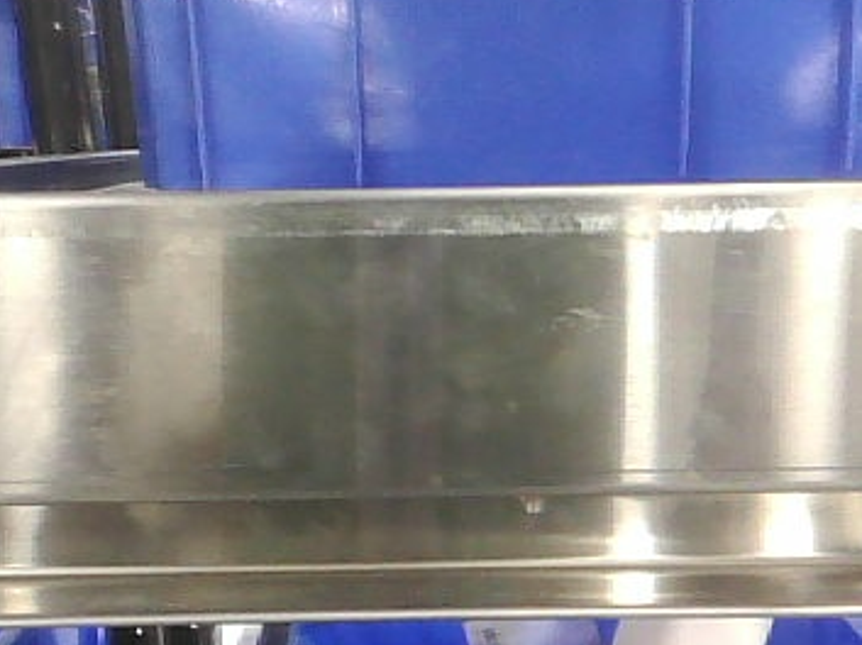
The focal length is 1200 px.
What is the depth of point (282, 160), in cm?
52.0
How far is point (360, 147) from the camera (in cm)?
51.5
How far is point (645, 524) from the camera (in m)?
0.306
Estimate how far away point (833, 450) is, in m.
0.272
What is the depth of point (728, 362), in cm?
26.5
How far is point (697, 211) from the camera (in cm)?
25.7
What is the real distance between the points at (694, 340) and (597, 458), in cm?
3.4
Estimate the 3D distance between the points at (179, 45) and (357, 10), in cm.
7.7
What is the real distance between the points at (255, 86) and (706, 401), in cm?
31.5
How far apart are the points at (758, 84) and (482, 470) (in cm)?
30.6
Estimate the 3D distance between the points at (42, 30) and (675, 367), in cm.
91.0
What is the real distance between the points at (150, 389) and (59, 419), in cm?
2.2
